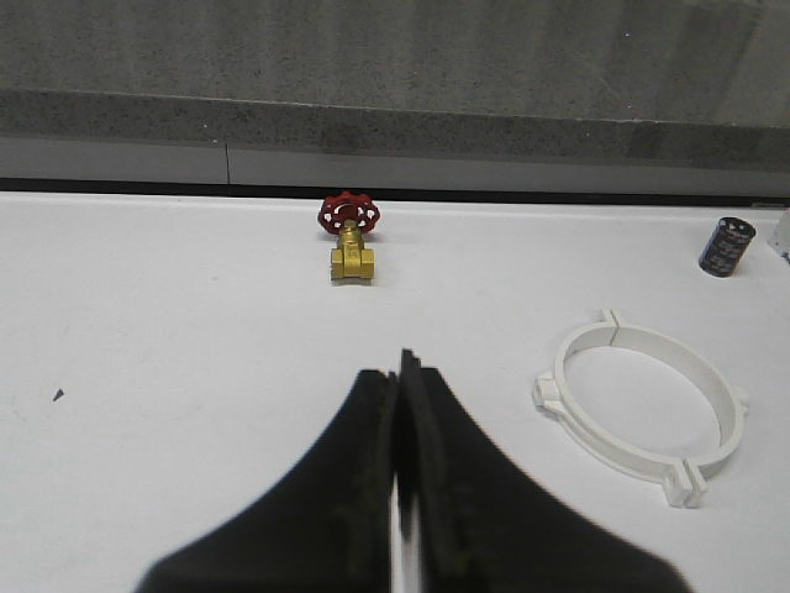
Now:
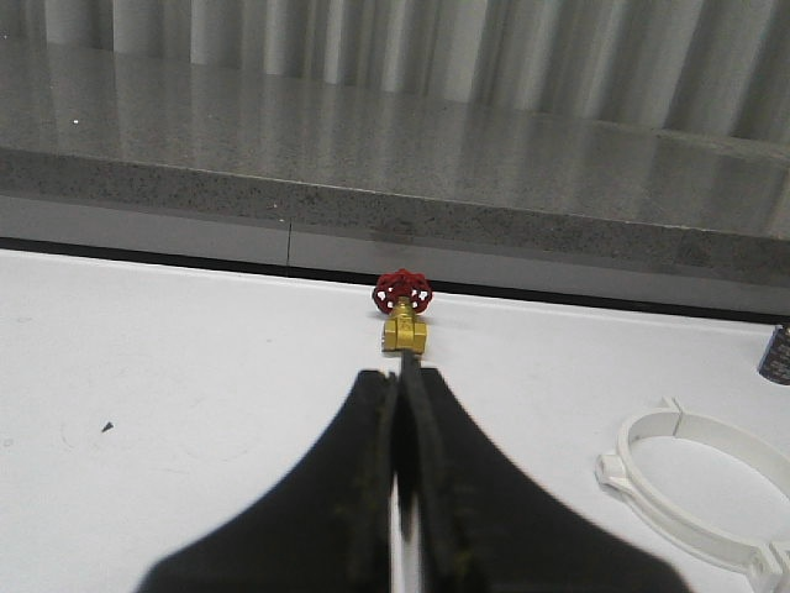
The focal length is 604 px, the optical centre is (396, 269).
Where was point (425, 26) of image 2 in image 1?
out of view
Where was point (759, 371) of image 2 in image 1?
[700, 264]
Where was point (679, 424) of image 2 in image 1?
[615, 336]
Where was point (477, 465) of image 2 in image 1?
on the gripper
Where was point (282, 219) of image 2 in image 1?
[214, 139]
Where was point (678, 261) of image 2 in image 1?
[629, 155]
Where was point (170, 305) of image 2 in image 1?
[108, 244]
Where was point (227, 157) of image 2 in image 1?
[146, 69]
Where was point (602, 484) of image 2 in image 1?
[538, 406]
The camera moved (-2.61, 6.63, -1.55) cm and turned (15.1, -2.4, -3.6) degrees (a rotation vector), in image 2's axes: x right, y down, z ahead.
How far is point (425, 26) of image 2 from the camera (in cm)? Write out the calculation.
Same point in image 1: out of view, so can't triangulate
Estimated depth ~ 107.8 cm
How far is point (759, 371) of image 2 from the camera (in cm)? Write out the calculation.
Same point in image 1: (700, 264)
Lens distortion: small
Corrected for the turn = (700, 264) rotated by (-15.1, 2.4, 3.6) degrees = (739, 450)
Disparity in y = 450 - 371 = 79 px
Pixels from centre = 450 - 269 = 181 px
Depth = (focal length * move down - pixels from centre * move ahead) / disparity = (604 * 6.63 - 181 * (-1.55)) / 79 = (4004.52 - (-280.55)) / 79 = 4285.07 / 79 = 54.2 cm
